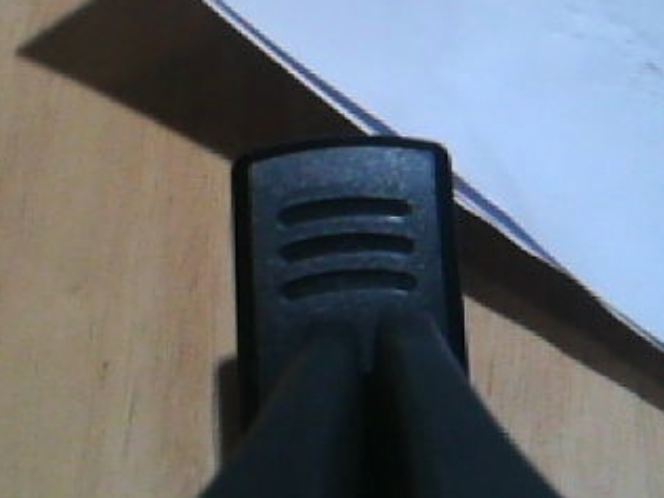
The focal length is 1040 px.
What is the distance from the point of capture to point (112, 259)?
245mm

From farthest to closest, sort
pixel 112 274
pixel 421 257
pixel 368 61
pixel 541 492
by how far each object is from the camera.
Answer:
pixel 112 274, pixel 368 61, pixel 421 257, pixel 541 492

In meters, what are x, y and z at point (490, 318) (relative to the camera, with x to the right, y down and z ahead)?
(0.035, 0.015, 0.231)

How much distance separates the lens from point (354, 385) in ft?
0.333

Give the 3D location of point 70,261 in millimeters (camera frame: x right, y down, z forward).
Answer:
(-60, 3, 245)

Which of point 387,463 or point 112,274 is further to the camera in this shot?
point 112,274

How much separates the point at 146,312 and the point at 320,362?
14.0cm

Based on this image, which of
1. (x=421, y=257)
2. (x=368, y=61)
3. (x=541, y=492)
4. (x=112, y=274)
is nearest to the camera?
(x=541, y=492)

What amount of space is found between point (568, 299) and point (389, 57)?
0.067 m

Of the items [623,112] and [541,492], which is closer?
[541,492]

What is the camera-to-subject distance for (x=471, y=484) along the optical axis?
8.3 cm

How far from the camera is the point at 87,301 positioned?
0.789 feet

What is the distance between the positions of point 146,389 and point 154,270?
0.029 meters

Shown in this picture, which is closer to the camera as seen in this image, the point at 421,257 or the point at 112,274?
the point at 421,257

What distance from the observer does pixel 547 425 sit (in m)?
0.222

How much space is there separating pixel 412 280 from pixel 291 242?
1.6 cm

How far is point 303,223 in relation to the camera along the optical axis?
0.129 metres

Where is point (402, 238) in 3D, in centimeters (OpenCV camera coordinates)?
(0.9, -0.1, 12.8)

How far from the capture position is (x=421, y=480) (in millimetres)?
85

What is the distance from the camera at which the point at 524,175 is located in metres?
0.215

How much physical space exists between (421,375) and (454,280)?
0.036 metres

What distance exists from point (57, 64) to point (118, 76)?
1.7cm

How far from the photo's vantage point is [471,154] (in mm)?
212
